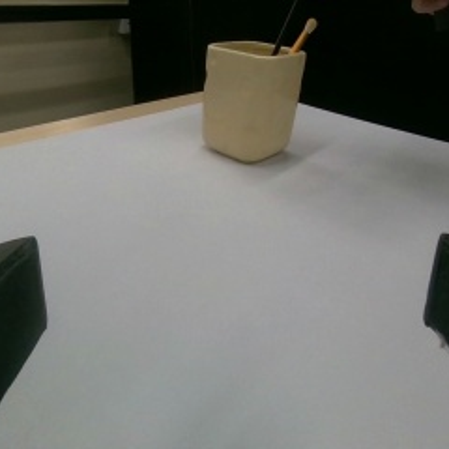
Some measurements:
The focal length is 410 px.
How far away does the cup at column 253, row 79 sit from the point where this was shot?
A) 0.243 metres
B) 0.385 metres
B
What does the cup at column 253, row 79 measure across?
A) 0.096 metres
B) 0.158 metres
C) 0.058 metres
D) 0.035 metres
A
